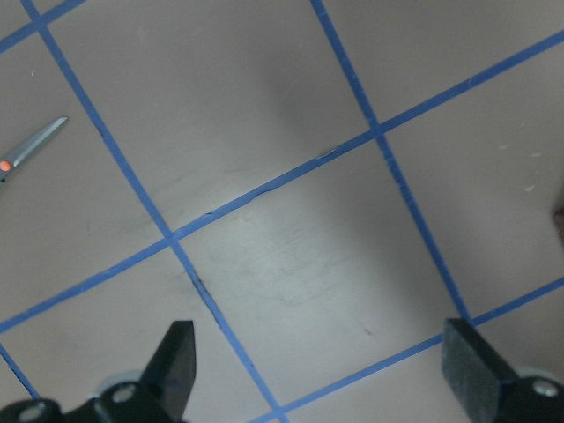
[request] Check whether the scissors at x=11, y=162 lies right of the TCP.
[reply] nope
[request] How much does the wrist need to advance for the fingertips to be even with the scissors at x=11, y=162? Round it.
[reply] 0.27m
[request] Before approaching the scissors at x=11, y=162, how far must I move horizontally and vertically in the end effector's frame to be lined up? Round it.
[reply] left: 0.29m, up: 0.08m
